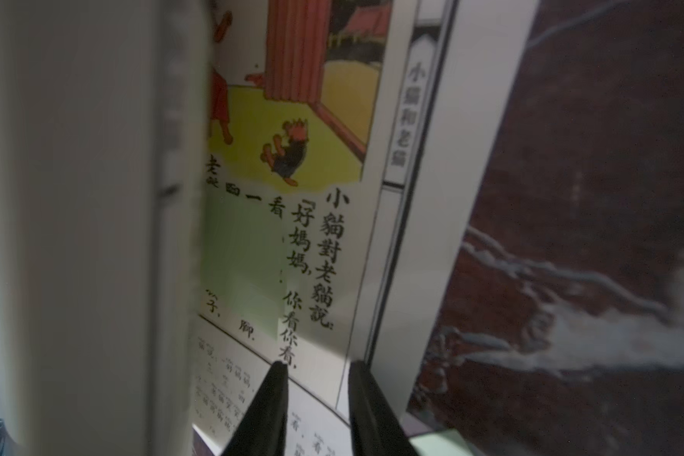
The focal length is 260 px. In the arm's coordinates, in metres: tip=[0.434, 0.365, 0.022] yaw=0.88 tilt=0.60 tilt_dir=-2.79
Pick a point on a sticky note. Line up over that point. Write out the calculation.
Sticky note: at (242, 256)
Going straight down, the gripper lands at: (327, 362)
Error right in the image ≈ -0.042 m
Error up in the image ≈ 0.034 m
Image right, in the arm's axes = (cos(yaw), sin(yaw)) = (cos(0.88), sin(0.88)) = (0.637, 0.771)
Image up, in the arm's axes = (-sin(yaw), cos(yaw)) = (-0.771, 0.637)
Move = error right × image right + error up × image up = -0.042 × (0.637, 0.771) + 0.034 × (-0.771, 0.637) = (-0.053, -0.011) m
Goal = tip + move = (0.434, 0.365) + (-0.053, -0.011) = (0.381, 0.354) m
Distance to move = √((-0.053)² + (-0.011)²) = 0.054 m
Lined up already (within 0.02 m)? 0.054 ≥ 0.02, so no
